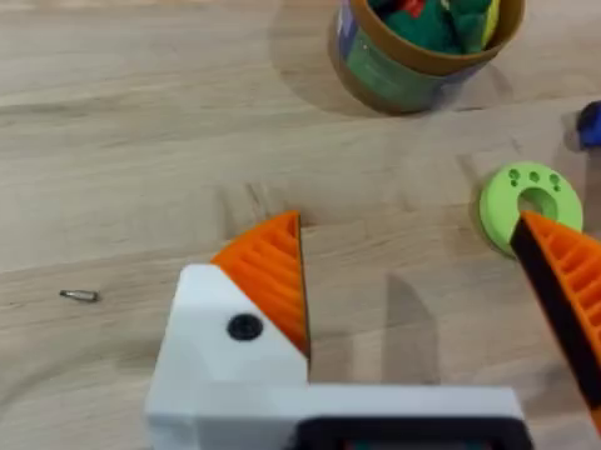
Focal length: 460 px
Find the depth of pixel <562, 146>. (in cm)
around 40.1 cm
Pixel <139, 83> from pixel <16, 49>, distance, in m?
around 0.089 m
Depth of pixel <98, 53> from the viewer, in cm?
around 34.3 cm
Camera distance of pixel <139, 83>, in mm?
around 350 mm
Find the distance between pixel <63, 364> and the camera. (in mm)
around 328 mm
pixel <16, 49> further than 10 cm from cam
yes
